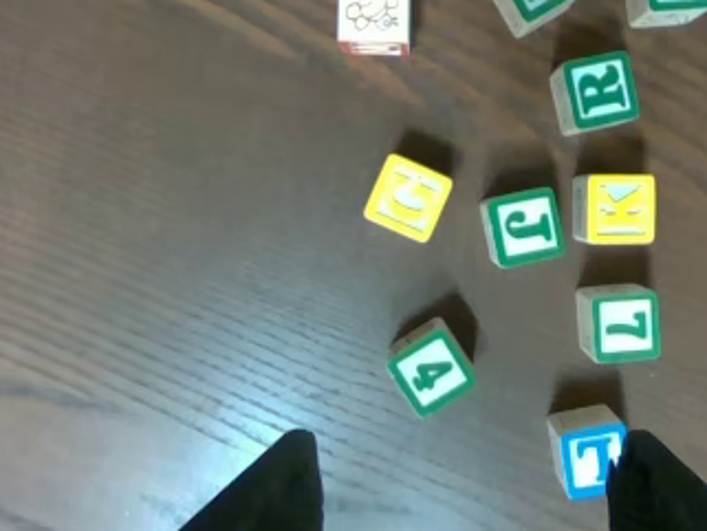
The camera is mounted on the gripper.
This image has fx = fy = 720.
If this shot were printed on clear film and looked at from the back, would the green block located at (523, 225) appear on the right or left of the yellow block located at (404, 203)?

Left

If a cloth were dragged sideways across the view toward the right, which would be the final one it met, the yellow block located at (404, 203) or the green block located at (523, 225)?

The green block

